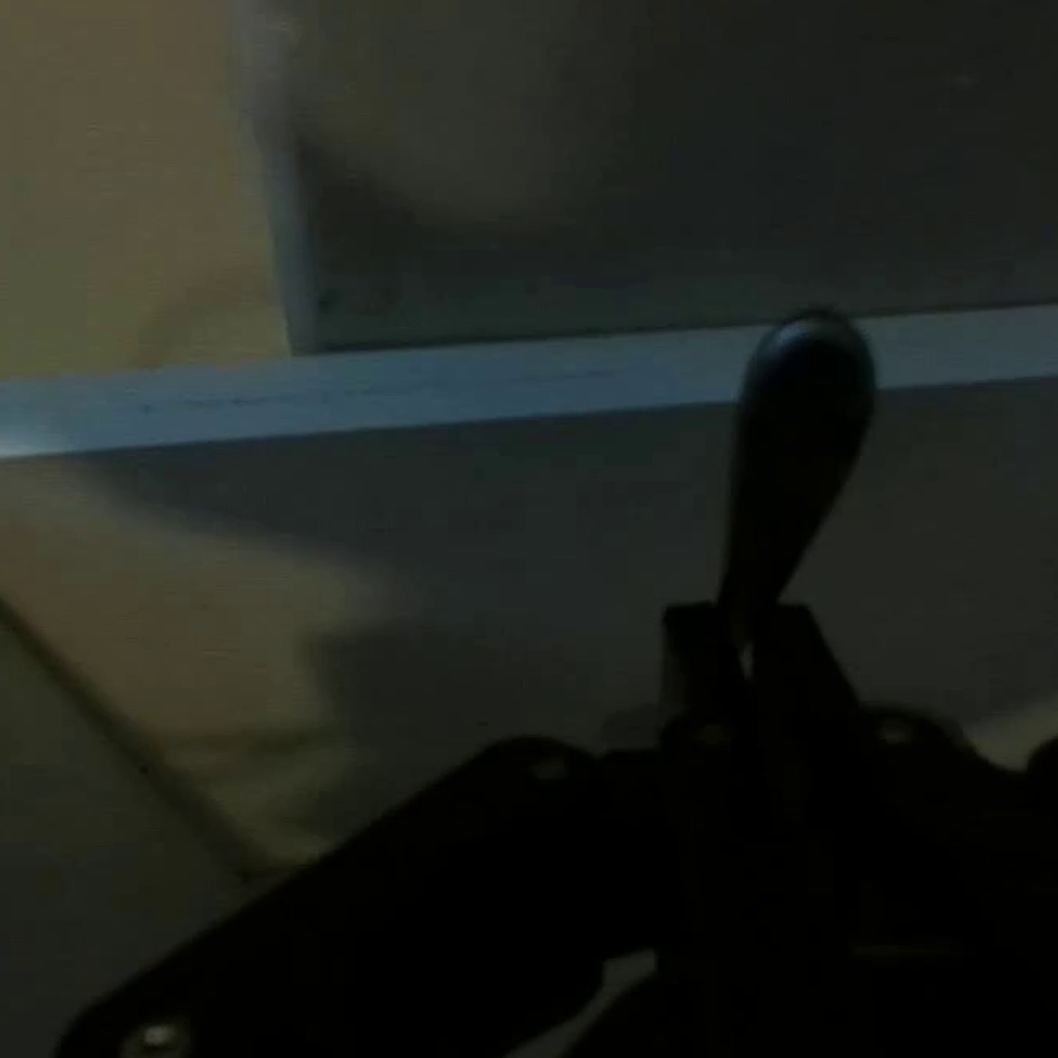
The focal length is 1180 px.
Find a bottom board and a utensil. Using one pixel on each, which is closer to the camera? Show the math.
Bottom board: at (461, 384), depth: about 17.4 cm
Utensil: at (802, 425), depth: about 11.2 cm
Depths: 11.2 < 17.4
Closer: utensil
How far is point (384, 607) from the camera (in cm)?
23.5
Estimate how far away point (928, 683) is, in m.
0.359
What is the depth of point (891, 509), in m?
0.226
